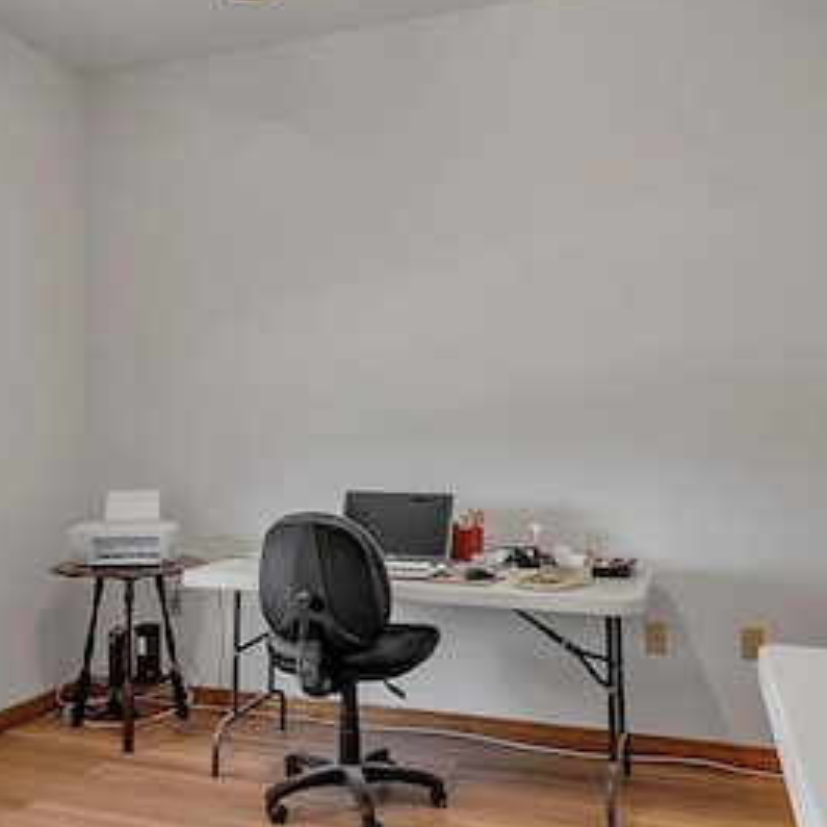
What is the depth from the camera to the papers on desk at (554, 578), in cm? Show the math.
Edge pixels: (508, 578), (590, 578)
True size parallel to the image plane ≈ 25.1 cm
Size in the image = 590 - 508 = 82 px
Focal length ≈ 900 px
Depth = focal length × true size / size in the image = 900 × 25.1 / 82 = 275.5 cm
